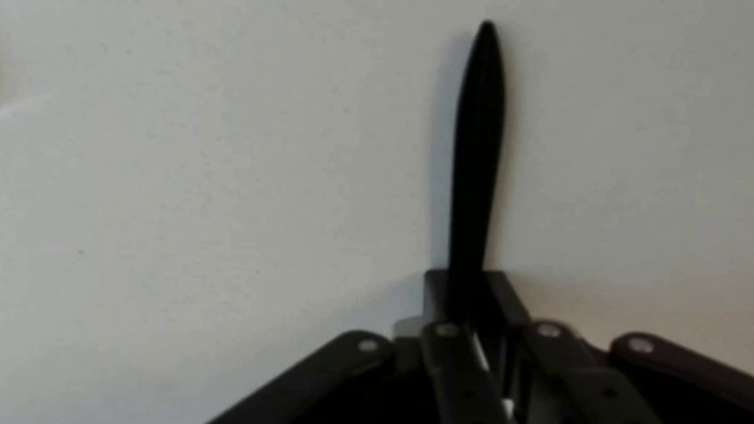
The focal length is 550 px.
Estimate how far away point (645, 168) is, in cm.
15.8
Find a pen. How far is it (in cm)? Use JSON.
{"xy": [477, 148], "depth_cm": 14.9}
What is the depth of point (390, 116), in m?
0.153
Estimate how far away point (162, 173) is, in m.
0.160
